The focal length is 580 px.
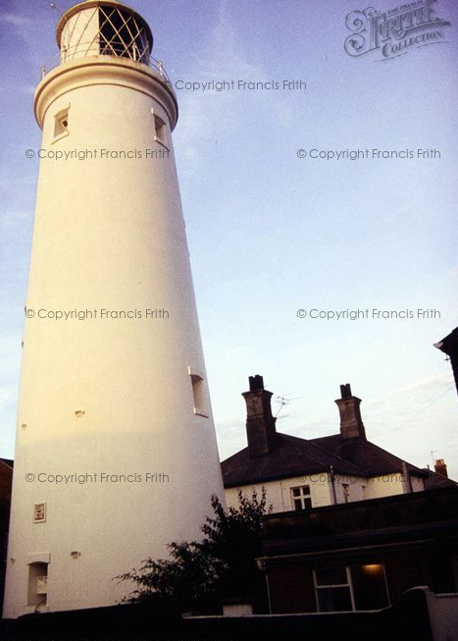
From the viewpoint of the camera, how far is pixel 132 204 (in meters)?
15.0

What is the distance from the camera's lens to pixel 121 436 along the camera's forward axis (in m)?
12.8

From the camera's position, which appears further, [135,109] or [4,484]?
[4,484]

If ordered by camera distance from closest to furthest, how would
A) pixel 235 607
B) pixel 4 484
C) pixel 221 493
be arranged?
pixel 235 607 → pixel 221 493 → pixel 4 484

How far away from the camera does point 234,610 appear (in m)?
11.4

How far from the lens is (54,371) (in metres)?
13.3

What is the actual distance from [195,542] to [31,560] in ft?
11.5

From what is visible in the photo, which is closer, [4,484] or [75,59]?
[75,59]

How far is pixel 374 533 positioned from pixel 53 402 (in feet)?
24.8

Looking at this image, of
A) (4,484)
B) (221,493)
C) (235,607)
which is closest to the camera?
(235,607)

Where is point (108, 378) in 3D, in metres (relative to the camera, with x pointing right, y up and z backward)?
(-2.74, -1.32, -13.17)

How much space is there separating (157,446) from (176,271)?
470 centimetres

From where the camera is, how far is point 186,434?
13695 millimetres

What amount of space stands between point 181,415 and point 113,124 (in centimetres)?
805

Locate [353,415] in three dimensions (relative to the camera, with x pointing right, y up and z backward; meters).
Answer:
(6.68, -5.10, -30.96)

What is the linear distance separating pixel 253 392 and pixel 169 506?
49.6ft

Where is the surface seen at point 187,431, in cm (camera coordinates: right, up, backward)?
(-98, -263, -1376)

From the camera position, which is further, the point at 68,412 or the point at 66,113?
the point at 66,113

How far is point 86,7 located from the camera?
17337mm

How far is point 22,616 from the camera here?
33.0 ft

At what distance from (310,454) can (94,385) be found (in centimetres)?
1528

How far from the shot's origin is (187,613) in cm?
1124

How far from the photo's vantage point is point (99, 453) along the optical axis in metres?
12.6
